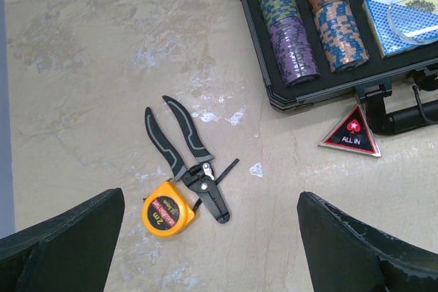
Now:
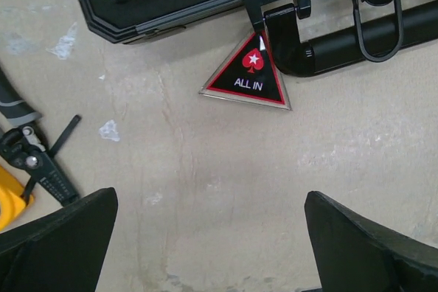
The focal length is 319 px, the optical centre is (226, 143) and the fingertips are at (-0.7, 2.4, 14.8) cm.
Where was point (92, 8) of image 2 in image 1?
[273, 89]
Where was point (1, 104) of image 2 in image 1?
[194, 148]
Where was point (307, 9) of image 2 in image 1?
[389, 92]
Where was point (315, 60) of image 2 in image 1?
[394, 124]
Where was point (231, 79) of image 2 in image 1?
[340, 137]
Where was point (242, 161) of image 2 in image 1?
[346, 193]
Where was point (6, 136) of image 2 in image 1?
[191, 169]
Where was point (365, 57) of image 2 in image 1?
[426, 122]
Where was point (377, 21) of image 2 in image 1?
[431, 102]
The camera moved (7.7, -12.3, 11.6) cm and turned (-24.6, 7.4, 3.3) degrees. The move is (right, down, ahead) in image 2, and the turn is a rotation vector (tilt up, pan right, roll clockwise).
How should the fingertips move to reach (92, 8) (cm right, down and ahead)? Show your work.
Same point in image 1: (273, 89)
Lens distortion: small
Without the rotation = (273, 89) rotated by (24.6, -7.4, -3.3) degrees = (228, -74)
Disparity in x = 228 - 92 = 136 px
Pixels from centre = 228 - 226 = 2 px
Depth = (focal length · move right - pixels from centre · move ahead) / disparity = (319 · 7.7 - 2 · 11.6) / 136 = (2456.3 - 23.2) / 136 = 2433.1 / 136 = 17.9 cm
Right of the camera = (x - centre x) · depth / focal length = (92 - 226) · 17.9 / 319 = -7.5 cm
Down from the camera = (y - centre y) · depth / focal length = (8 - 143) · 17.9 / 319 = -7.6 cm
From the fingertips = (right, down, depth) - fingertips = (-7.5, -7.6, 17.9) - (-0.7, 2.4, 14.8) = (-6.8, -10.0, 3.1) cm
Would the fingertips close on that exact spot? no
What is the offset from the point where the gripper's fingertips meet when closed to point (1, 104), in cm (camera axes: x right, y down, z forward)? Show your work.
Same point in image 1: (194, 148)
Lens distortion: small
Without the rotation = (194, 148) rotated by (24.6, -7.4, -3.3) degrees = (142, 5)
Disparity in x = 142 - 1 = 141 px
Pixels from centre = 142 - 226 = -84 px
Depth = (focal length · move right - pixels from centre · move ahead) / disparity = (319 · 7.7 - (-84) · 11.6) / 141 = (2456.3 - (-974.4)) / 141 = 3430.7 / 141 = 24.3 cm
Right of the camera ≈ -17.3 cm
Down from the camera ≈ -3.0 cm
From the fingertips = (right, down, depth) - fingertips = (-17.3, -3.0, 24.3) - (-0.7, 2.4, 14.8) = (-16.6, -5.4, 9.5) cm
Would the fingertips close on that exact spot? no
